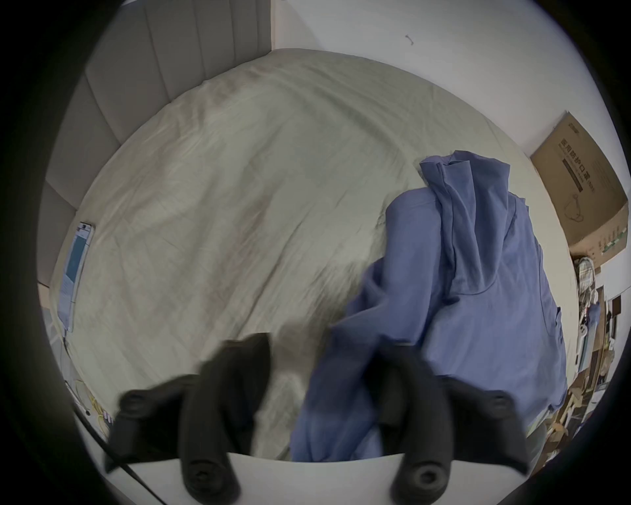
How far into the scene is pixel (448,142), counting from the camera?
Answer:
0.239 meters.
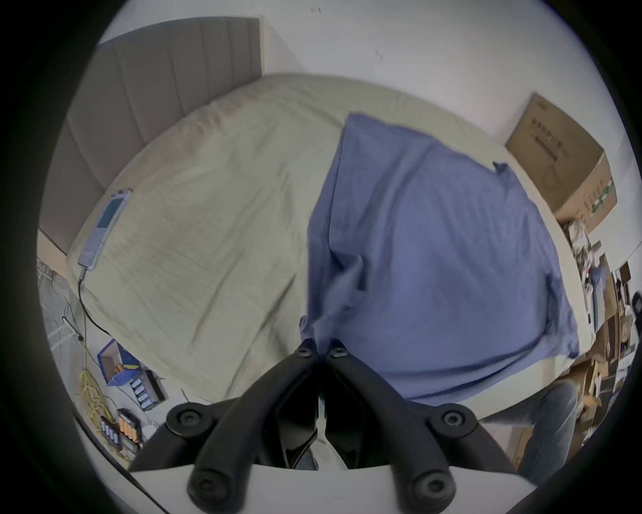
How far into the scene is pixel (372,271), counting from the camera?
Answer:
0.178 meters.
